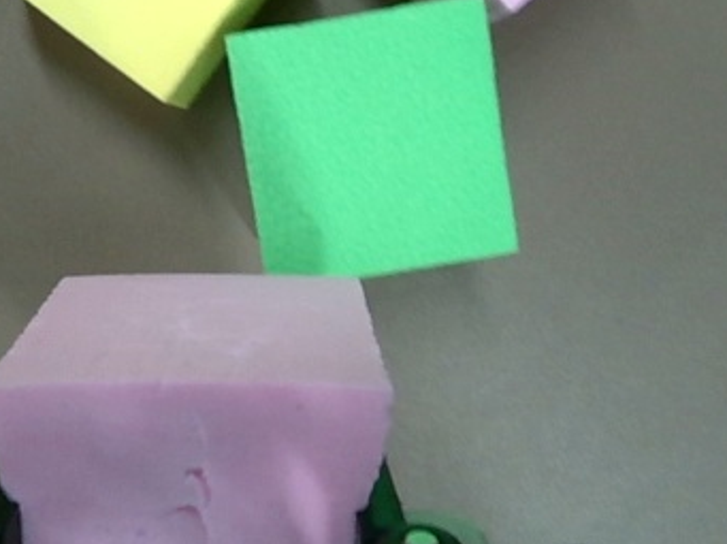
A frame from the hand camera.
Question: Viewing this photo upside down, on which side of the pink block at [186, 427] does the green block at [369, 114] appear: right or left?
Answer: Left

Question: For a person standing opposite the camera and facing it, which side of the pink block at [186, 427] is the green block at [369, 114] on from their point of view, right or left?
Answer: Left

